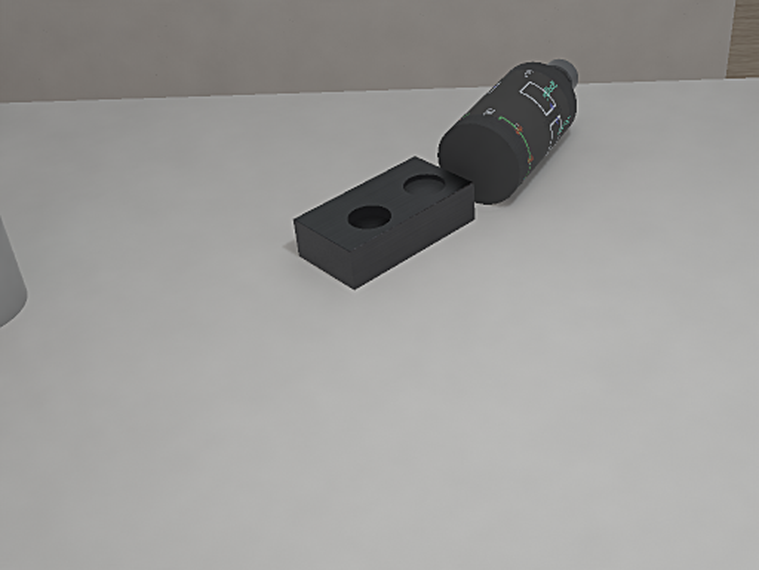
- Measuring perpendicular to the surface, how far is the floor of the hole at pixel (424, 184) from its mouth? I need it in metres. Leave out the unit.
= 0.004
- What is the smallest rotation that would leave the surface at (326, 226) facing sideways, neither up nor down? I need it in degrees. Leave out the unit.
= 89
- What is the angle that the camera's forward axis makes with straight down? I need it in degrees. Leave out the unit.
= 54
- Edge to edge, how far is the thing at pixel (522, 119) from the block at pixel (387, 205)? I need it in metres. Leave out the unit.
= 0.007
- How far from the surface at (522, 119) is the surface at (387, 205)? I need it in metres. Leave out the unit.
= 0.118
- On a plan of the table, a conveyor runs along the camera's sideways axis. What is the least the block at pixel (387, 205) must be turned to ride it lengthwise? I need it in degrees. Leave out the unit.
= 42
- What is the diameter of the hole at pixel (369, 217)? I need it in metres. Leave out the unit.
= 0.030
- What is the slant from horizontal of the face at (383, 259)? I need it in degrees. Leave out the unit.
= 90
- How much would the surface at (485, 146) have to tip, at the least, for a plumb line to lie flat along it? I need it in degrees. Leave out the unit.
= 0
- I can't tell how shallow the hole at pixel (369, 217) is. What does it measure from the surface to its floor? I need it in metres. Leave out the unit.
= 0.009
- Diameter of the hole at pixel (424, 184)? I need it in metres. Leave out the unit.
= 0.030
